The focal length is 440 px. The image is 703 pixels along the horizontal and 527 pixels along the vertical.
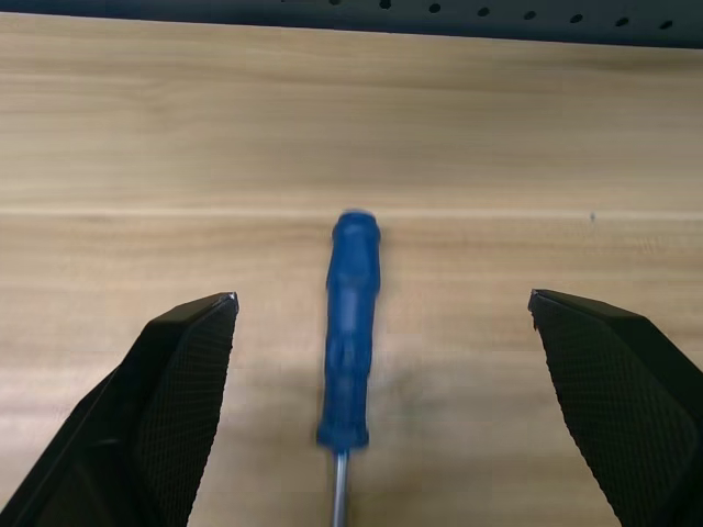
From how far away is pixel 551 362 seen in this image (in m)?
0.094

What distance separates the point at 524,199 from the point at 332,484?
142mm

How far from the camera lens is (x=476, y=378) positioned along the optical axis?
16.7 cm

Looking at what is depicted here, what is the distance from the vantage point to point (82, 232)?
17.3 centimetres

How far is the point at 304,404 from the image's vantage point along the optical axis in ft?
0.524

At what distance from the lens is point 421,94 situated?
20.8cm

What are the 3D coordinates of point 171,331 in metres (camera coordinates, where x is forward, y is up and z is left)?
(0.074, -0.011, 0.031)

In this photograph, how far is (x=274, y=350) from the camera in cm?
16.5

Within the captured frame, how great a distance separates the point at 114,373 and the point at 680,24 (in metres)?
0.296

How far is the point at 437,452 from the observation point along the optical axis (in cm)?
15.7

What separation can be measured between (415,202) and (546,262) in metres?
0.061

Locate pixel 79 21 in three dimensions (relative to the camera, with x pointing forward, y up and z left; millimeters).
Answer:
(203, 116, 129)

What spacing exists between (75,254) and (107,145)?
0.165 ft

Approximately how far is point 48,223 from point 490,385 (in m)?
0.186

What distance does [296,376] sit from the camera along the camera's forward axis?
0.533ft

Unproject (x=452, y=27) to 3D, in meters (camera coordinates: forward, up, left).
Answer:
(0.220, 0.122, -0.051)

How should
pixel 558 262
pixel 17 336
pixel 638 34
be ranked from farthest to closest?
pixel 638 34 > pixel 558 262 > pixel 17 336

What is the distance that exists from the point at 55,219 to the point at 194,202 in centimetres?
5.5

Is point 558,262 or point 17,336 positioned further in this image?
point 558,262

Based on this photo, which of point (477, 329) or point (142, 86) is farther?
point (142, 86)

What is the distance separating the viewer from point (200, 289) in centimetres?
17.0

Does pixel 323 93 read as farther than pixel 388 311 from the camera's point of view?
Yes

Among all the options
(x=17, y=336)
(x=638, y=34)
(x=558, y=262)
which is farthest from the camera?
(x=638, y=34)
